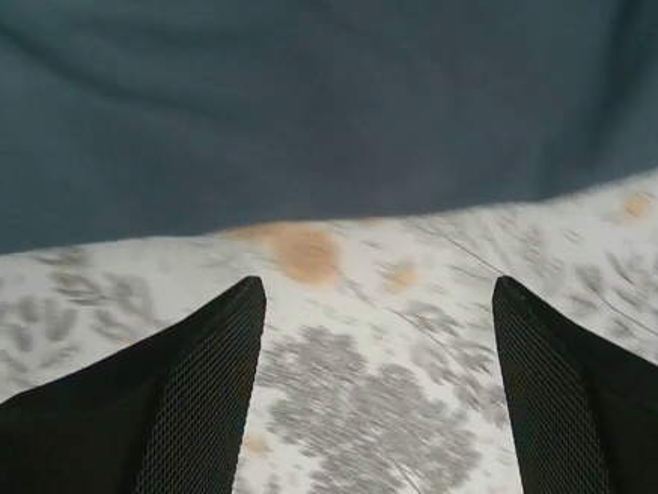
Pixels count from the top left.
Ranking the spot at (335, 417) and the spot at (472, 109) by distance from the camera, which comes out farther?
the spot at (335, 417)
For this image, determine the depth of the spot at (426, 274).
30.8 cm.
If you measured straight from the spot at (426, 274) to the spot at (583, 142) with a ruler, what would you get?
That's roughly 10.4 cm.
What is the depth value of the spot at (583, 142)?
Looks like 28.3 cm.
